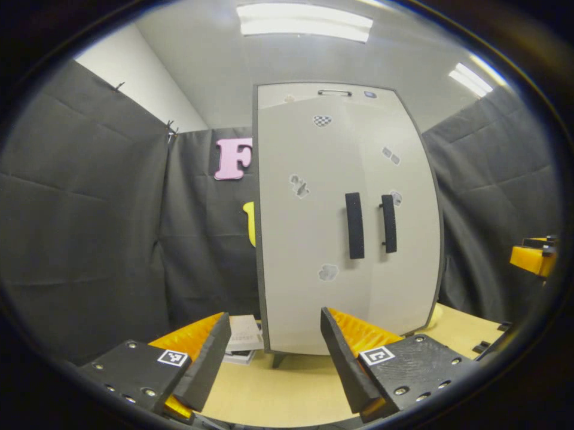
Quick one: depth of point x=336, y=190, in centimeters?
Around 44.5 centimeters

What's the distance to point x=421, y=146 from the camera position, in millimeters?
Around 464 millimeters

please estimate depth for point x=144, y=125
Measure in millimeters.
Around 887 millimeters

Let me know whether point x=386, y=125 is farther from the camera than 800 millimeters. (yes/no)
No

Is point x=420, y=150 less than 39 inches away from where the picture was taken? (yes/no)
Yes

